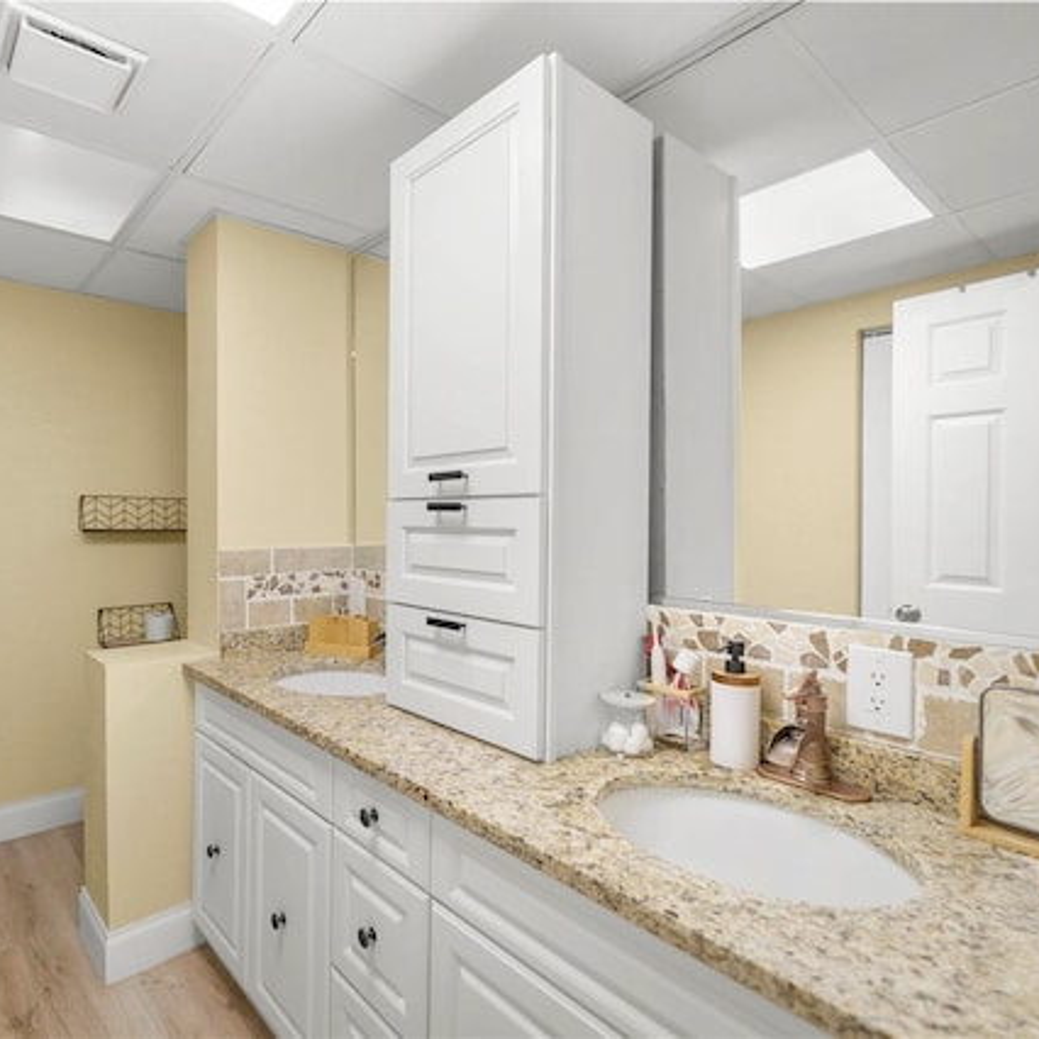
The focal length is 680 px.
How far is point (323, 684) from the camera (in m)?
2.168
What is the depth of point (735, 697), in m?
1.239
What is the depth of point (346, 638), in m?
2.346
